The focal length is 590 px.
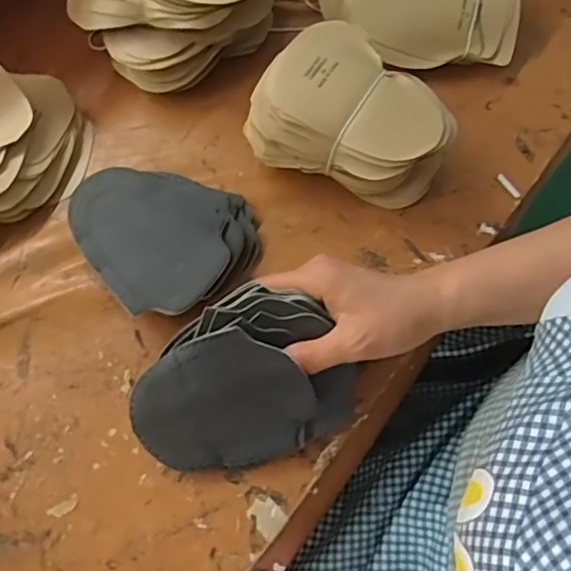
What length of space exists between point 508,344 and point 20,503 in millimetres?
402

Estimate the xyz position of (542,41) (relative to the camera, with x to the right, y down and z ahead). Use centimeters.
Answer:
(22.7, -21.7, 51.7)

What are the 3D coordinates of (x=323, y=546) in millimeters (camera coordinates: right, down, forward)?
(30, 209, 484)

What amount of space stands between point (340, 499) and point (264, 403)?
0.164 metres

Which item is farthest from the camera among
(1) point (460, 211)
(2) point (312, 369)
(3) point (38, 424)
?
(1) point (460, 211)

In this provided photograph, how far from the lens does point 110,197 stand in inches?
17.58

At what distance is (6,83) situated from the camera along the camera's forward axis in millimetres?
462

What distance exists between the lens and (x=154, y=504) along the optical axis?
0.405 metres

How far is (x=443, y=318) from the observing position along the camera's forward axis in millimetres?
394

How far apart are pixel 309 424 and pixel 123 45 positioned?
34.0 centimetres

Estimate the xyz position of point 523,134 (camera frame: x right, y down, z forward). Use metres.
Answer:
(0.199, -0.127, 0.493)

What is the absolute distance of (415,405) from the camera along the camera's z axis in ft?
1.756

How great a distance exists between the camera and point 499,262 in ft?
1.360

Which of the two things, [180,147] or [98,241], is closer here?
[98,241]

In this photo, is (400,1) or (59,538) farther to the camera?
(400,1)

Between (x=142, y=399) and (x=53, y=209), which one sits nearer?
(x=142, y=399)

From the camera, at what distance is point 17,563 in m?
0.392

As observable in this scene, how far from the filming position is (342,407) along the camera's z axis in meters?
0.416

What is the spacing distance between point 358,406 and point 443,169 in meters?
0.206

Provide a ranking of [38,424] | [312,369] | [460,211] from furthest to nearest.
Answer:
1. [460,211]
2. [38,424]
3. [312,369]

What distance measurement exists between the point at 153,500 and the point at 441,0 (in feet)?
1.493

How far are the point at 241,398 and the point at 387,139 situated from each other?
0.207 m

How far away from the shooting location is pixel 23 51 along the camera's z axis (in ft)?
1.746
